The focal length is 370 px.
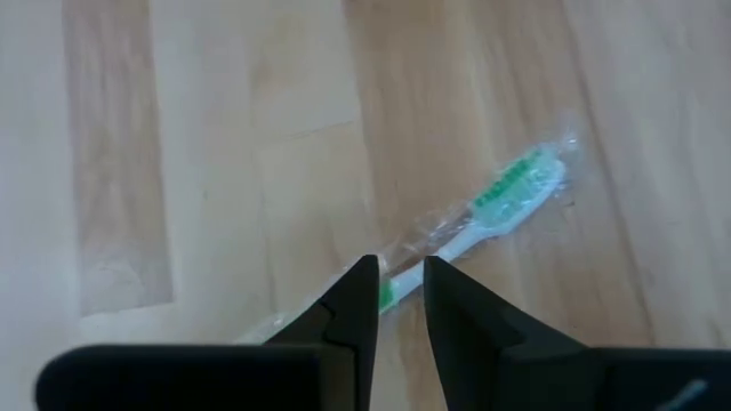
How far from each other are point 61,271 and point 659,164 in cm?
23.4

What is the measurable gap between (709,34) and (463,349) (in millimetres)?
130

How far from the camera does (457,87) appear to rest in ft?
0.433

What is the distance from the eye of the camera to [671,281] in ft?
0.366

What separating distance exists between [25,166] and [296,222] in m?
0.138

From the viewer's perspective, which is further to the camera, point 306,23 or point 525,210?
point 306,23

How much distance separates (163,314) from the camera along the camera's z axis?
0.147 m

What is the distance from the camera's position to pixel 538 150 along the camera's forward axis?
0.406 ft

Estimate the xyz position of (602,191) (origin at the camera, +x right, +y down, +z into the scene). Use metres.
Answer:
(0.076, -0.005, 0.118)

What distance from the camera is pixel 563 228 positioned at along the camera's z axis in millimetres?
120

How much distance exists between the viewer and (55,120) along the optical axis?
0.170 metres

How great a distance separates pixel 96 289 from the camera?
155 mm

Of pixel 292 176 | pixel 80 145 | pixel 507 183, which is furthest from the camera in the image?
pixel 80 145

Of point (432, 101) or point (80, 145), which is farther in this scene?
point (80, 145)

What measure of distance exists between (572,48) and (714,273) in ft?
0.270

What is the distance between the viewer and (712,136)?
0.113 m

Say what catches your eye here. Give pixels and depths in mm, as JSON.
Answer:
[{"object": "green-and-white toothbrush", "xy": [501, 195], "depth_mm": 120}]

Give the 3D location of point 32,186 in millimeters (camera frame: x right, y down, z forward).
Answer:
(-153, -9, 169)
